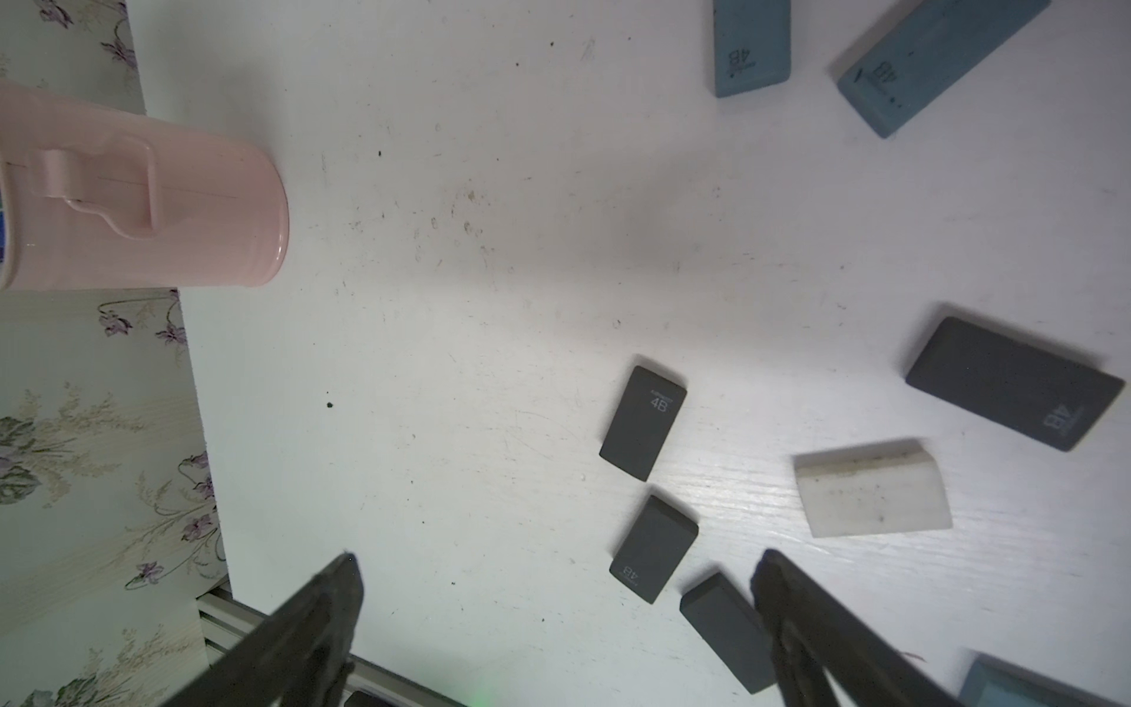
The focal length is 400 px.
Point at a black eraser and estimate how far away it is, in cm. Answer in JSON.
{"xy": [654, 396], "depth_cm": 17.5}
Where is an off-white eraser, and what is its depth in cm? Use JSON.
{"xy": [862, 496], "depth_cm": 14.9}
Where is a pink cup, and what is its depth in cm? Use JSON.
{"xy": [139, 202], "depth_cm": 19.3}
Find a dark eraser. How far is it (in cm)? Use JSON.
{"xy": [661, 536], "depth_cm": 18.3}
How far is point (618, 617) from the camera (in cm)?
20.9
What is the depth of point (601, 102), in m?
0.17
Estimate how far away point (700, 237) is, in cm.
16.6
